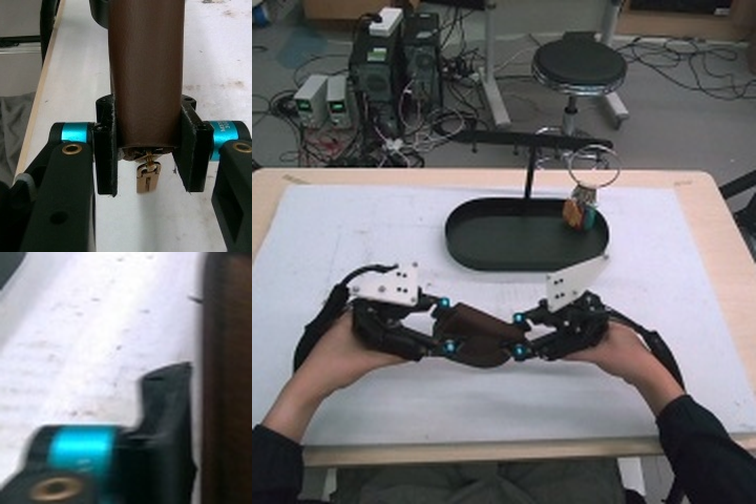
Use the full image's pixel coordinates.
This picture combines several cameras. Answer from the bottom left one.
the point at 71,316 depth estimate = 306mm
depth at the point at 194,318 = 292mm
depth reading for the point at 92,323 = 299mm
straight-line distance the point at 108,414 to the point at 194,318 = 80mm
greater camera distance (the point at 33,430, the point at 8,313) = the point at 8,313
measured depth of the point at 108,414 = 253mm
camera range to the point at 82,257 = 344mm
